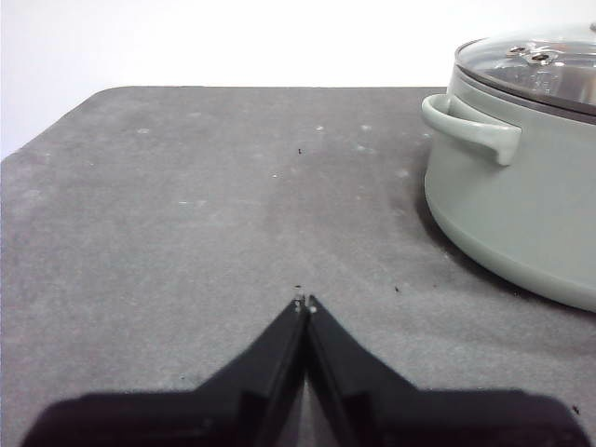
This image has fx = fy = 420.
How far ahead, along the approach direction, is the steamer at x=521, y=185 from the gripper fingers? A rough figure will do. Tell me briefly. I'd say 0.13m.
The steamer at x=521, y=185 — how much sideways and how much up or down to line up? A rough figure will do. Tell me briefly. 0.13m right and 0.00m up should do it.
